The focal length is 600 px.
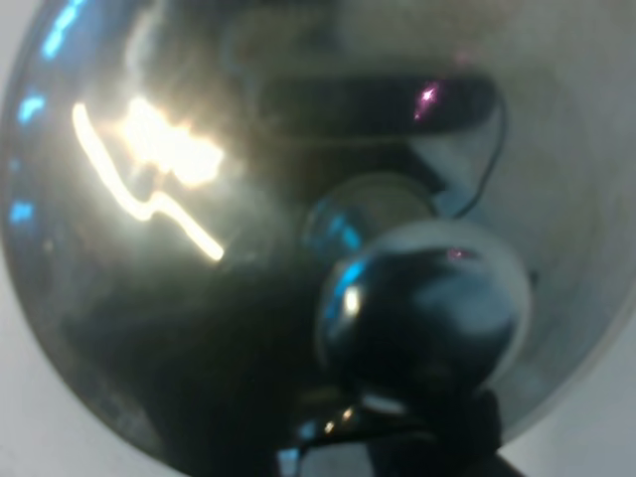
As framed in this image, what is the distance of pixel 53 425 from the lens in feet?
0.612

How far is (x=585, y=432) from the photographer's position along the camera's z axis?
0.710 ft
